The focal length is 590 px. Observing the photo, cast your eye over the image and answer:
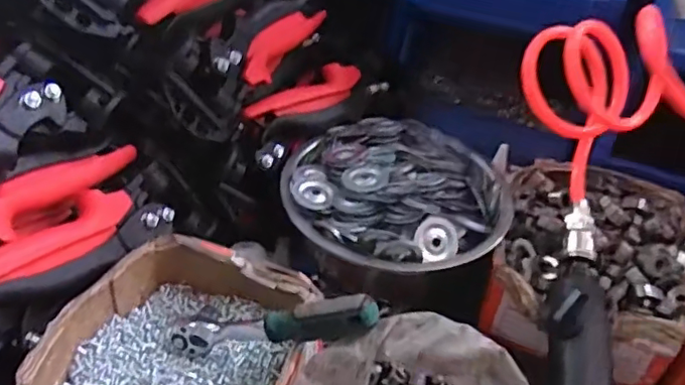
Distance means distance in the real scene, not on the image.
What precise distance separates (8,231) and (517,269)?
345 mm

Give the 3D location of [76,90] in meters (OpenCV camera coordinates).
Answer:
(-0.184, -0.071, 0.405)

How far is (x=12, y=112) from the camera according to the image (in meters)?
0.373

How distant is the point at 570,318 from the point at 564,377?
1.40 inches

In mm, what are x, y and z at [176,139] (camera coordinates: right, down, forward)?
(-134, -43, 473)

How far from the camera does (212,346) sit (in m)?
0.388

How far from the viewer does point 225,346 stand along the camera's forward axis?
1.293ft

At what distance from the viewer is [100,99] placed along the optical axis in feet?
1.344

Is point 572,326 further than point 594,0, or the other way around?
point 594,0

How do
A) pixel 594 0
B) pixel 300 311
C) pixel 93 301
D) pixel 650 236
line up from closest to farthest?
pixel 300 311, pixel 93 301, pixel 650 236, pixel 594 0

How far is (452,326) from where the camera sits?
34.0cm

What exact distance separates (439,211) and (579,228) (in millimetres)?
100

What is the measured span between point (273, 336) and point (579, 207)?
0.240 meters

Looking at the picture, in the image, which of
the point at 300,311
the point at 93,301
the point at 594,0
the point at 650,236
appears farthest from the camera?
the point at 594,0

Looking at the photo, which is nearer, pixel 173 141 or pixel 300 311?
pixel 300 311

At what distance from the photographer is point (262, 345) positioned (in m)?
0.399

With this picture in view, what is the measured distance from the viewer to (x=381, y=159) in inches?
18.92

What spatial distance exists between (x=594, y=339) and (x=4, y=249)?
0.367m

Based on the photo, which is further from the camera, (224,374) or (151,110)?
(151,110)

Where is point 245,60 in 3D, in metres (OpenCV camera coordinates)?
(-0.081, -0.109, 0.486)

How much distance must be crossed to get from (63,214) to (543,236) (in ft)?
1.166

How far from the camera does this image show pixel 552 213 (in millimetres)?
462

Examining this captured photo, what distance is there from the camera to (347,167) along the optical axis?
0.468m
